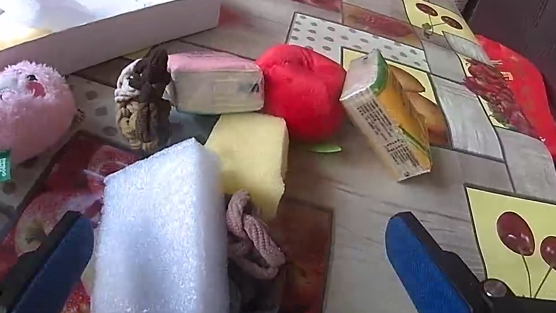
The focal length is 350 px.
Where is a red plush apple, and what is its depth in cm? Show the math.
Location: (304, 82)
Endpoints: (264, 92), (339, 95)
Span in pixels = √((339 - 264)² + (95 - 92)²) = 75 px
Actual span ≈ 4.5 cm
Distance from the camera = focal length × actual span / span in pixels = 350 × 4.5 / 75 = 21.0 cm
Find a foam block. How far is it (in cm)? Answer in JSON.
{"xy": [159, 289], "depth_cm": 10.9}
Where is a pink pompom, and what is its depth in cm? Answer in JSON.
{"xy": [24, 108], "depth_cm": 15.8}
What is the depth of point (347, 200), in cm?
19.4
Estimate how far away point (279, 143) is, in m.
0.181
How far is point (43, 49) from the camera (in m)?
0.208
